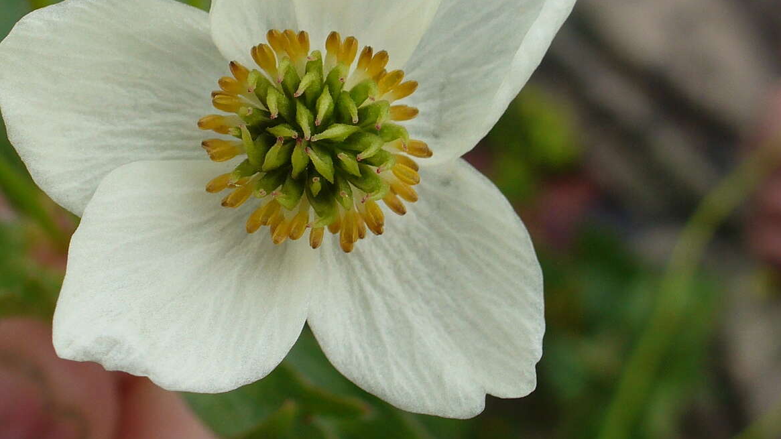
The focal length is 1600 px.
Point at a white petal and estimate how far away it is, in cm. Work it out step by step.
Position in the image: (436, 301)
Edge pixels: (375, 394), (502, 196)
Size in the image = sqrt((502 - 375)^2 + (394 - 196)^2) = 235 px
Real size: about 1.8 cm
Depth = focal length * real size / size in the image = 1600 * 1.8 / 235 = 12.3 cm
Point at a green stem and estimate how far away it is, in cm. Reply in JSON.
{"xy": [620, 431], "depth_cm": 32.5}
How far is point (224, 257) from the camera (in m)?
0.127
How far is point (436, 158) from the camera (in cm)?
12.5
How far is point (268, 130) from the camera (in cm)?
12.7
